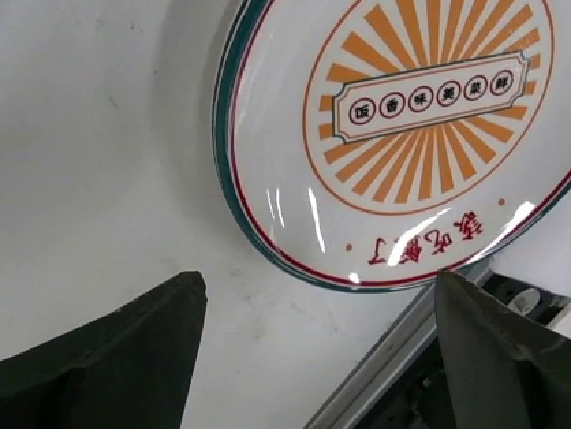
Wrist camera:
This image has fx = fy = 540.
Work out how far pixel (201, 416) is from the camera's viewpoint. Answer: 0.344 metres.
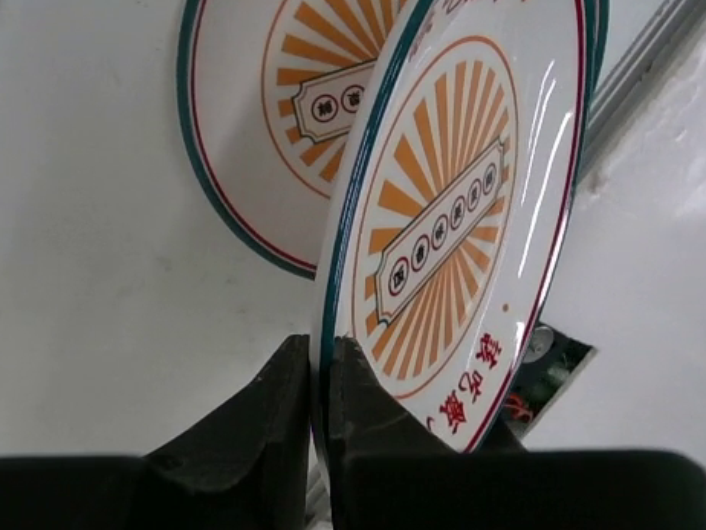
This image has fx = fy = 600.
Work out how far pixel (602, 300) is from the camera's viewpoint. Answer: 0.417 metres.
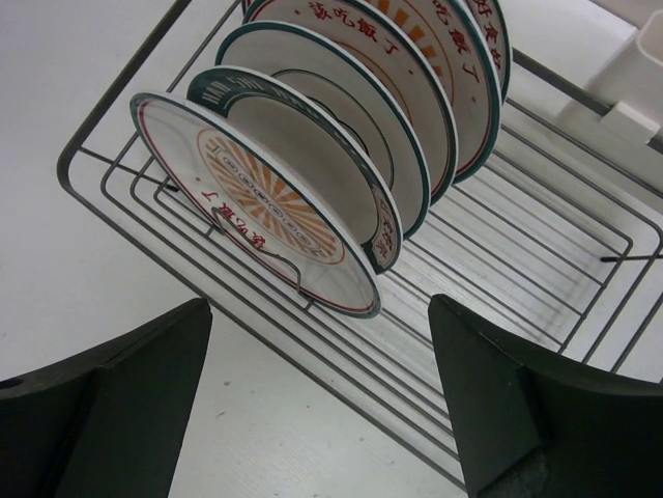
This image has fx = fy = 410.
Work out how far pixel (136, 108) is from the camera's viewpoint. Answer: 0.236 metres.
